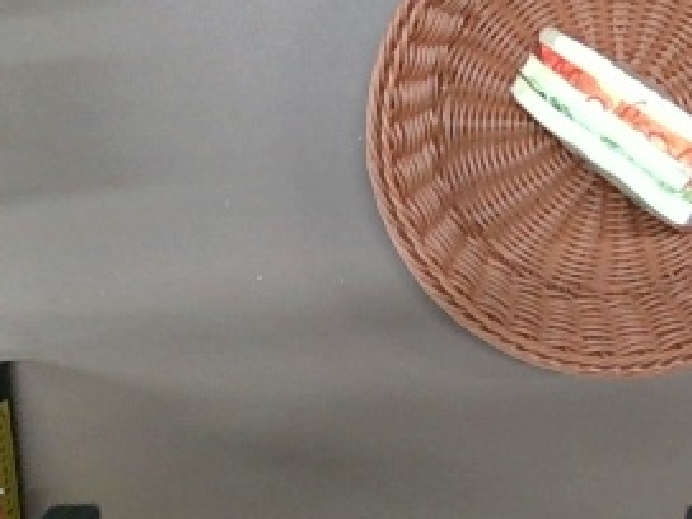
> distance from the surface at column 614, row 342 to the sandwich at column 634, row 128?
It comes to 14.4 centimetres.
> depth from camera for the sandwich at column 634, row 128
50.7 centimetres from the camera.
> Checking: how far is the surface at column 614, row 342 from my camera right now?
About 58.7 centimetres from the camera.
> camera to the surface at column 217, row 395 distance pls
About 67.3 centimetres from the camera.
